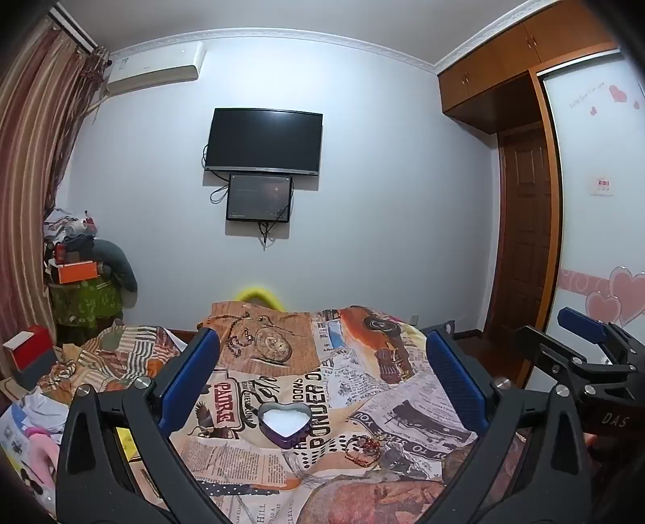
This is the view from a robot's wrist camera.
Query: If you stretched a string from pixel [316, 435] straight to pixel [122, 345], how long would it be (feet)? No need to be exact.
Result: The vector from pixel [316, 435] to pixel [122, 345] has a length of 3 ft.
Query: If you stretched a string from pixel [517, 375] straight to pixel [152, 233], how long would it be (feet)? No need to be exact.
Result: The vector from pixel [517, 375] to pixel [152, 233] has a length of 9 ft.
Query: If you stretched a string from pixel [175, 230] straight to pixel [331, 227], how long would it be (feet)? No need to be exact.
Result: The vector from pixel [175, 230] to pixel [331, 227] has a length of 3 ft.
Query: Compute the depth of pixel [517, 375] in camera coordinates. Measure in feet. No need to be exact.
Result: The camera is separated from pixel [517, 375] by 4 ft.
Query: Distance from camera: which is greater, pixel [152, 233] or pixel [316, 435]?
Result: Out of pixel [152, 233] and pixel [316, 435], the one further from the camera is pixel [152, 233].
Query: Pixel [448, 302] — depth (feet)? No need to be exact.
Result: The picture puts pixel [448, 302] at a depth of 6 ft.
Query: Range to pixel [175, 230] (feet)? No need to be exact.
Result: In this image, the depth of pixel [175, 230] is roughly 5 ft.
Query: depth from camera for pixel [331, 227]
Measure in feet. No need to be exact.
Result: The camera depth at pixel [331, 227] is 5 ft.
